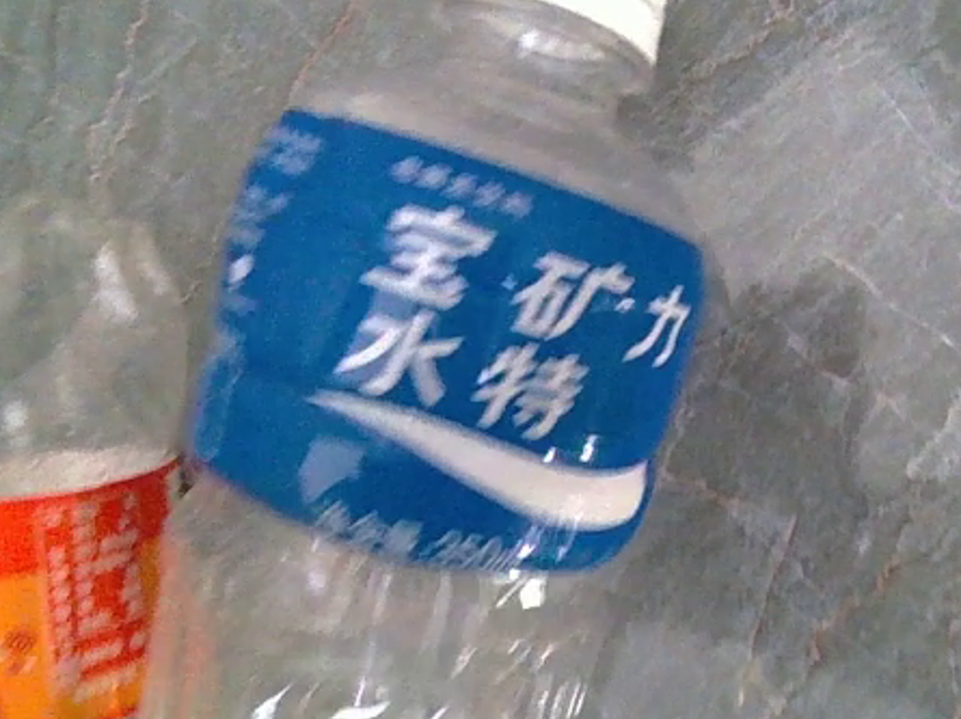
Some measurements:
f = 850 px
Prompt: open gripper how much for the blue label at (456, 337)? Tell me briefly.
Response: Best guess: 5.8 cm.

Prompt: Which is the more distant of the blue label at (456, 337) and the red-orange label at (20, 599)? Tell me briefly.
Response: The more distant is the red-orange label.

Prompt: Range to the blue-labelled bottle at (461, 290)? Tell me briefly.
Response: It's 9.3 cm away.

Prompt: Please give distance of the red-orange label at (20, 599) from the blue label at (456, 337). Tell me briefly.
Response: About 8.5 cm.

